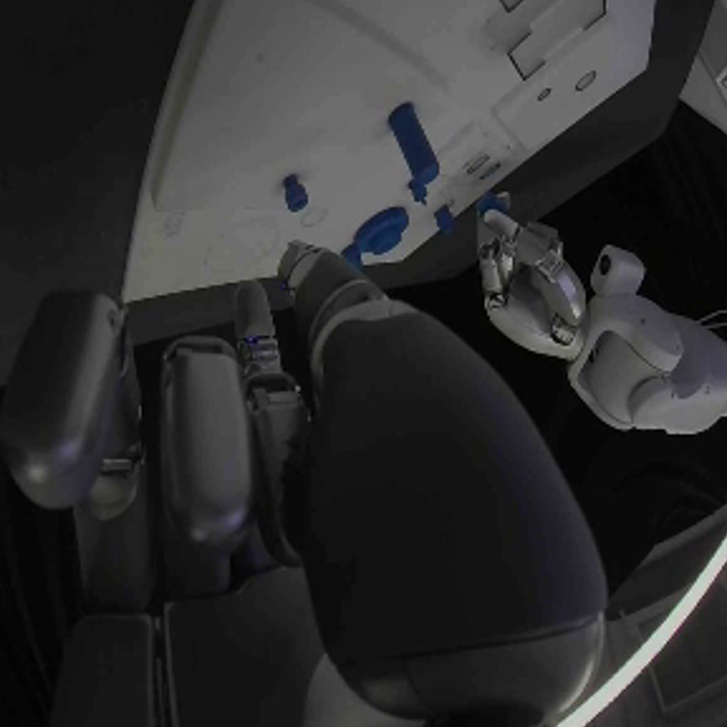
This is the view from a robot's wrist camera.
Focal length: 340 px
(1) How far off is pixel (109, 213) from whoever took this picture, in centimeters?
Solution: 14.1 cm
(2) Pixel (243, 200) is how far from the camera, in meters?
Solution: 0.170 m
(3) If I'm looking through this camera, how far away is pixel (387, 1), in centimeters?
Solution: 11.5 cm
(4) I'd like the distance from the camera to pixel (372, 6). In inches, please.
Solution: 4.5 in
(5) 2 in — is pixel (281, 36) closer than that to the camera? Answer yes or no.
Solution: no
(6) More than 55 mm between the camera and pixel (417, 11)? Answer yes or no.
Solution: yes
